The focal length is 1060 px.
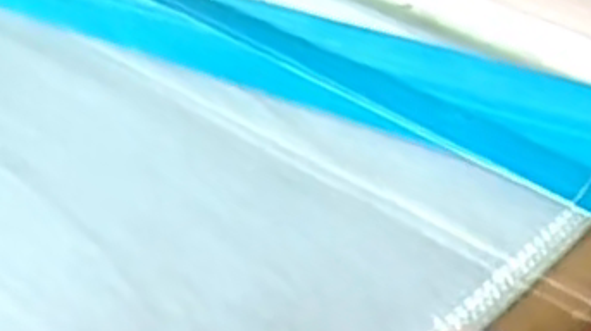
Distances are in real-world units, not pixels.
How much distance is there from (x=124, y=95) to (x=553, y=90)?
8.88 inches

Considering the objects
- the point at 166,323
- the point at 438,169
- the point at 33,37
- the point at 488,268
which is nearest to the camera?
the point at 166,323

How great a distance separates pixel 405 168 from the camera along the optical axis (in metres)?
0.517

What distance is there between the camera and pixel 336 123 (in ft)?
1.781

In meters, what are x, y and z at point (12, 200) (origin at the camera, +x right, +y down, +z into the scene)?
(-0.124, 0.016, 0.472)

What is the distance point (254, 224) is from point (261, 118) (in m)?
0.086

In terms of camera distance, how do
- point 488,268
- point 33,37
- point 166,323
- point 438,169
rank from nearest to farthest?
point 166,323 < point 488,268 < point 438,169 < point 33,37

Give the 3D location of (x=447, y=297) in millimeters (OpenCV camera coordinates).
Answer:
(64, 55, 444)

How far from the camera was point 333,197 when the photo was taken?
1.624 feet

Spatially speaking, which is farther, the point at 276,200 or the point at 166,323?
the point at 276,200

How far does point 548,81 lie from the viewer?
22.44 inches

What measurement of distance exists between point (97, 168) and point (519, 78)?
23.1 cm

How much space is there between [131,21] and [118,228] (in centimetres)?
18.2

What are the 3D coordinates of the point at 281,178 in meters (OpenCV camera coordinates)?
(-0.006, 0.006, 0.503)

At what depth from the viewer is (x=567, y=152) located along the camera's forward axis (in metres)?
0.521

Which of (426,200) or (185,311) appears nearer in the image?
(185,311)

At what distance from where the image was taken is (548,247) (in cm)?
47.2

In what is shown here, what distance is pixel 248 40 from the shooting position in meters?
0.594

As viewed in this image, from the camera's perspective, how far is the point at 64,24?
0.603m

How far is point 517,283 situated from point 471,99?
0.445 feet

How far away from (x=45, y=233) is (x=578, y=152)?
0.256 m

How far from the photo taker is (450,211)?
1.615 ft
